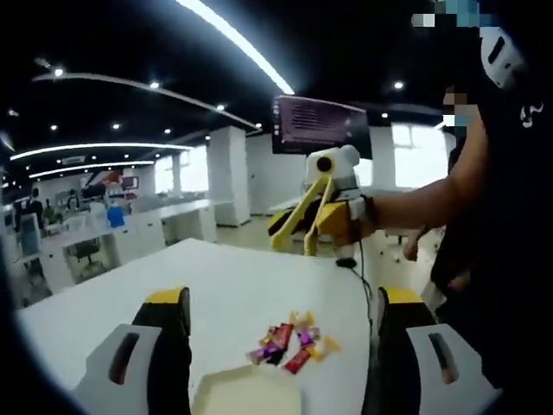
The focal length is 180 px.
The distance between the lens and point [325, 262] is 0.84 m.
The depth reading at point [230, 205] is 4.33 m.
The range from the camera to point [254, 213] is 5.43 m.
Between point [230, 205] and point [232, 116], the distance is 2.11 m.
